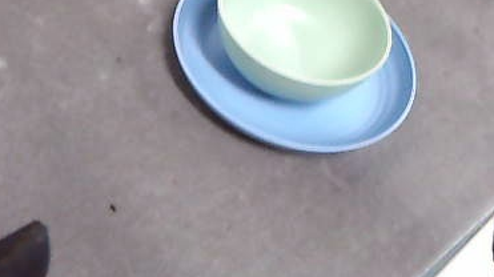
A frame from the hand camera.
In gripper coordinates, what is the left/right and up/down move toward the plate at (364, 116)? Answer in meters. right: 0.070; down: 0.114
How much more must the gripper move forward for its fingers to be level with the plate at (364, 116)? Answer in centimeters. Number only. 33.1
